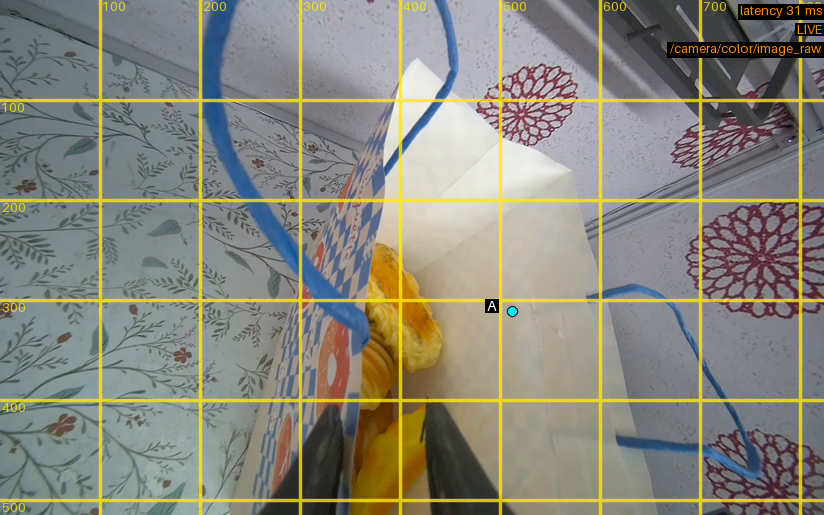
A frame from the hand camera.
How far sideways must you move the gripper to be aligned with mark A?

About 10.6 centimetres to the right.

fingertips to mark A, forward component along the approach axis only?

About 13.1 centimetres.

